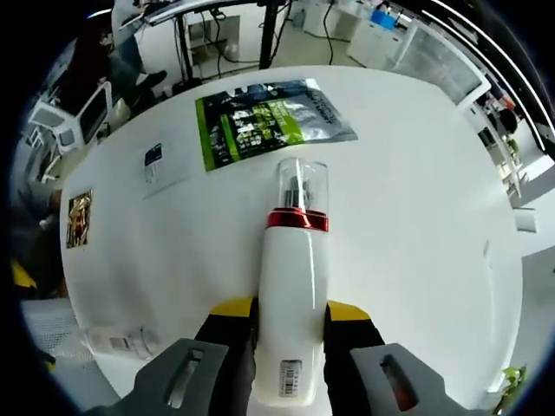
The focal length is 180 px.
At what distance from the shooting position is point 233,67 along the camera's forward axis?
122.0cm

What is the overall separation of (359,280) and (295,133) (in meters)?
0.146

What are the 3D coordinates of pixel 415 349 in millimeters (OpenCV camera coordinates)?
(137, 143, 122)

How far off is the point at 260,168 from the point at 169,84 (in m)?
1.588

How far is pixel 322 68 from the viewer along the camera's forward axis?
23.0cm

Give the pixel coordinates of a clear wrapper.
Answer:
[117, 341]

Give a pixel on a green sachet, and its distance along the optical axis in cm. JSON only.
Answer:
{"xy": [269, 121], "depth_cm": 16.7}

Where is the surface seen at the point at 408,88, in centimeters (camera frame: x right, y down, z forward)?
(29.0, -31.2, 29.1)

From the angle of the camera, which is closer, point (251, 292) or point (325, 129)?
point (251, 292)

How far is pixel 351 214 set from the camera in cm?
15.2

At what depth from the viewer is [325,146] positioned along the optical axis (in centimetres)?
16.9

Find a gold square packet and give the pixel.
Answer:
[79, 218]

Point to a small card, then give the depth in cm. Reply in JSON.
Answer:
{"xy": [154, 161], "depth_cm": 13.7}

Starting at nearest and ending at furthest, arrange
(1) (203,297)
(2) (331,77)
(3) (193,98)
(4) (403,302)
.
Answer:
(1) (203,297) → (4) (403,302) → (3) (193,98) → (2) (331,77)

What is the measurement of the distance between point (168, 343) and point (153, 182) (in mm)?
139

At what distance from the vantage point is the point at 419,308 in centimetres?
13.7

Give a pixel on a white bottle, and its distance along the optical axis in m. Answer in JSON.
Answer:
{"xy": [291, 321], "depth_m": 0.085}

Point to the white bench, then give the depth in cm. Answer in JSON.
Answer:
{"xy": [416, 225], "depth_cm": 16.3}

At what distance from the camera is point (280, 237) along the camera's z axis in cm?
10.2

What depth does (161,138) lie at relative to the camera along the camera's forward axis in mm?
146

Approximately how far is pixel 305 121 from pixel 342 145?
4.6 cm

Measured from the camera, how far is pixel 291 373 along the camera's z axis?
74 millimetres

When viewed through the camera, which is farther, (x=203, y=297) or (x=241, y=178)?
(x=241, y=178)
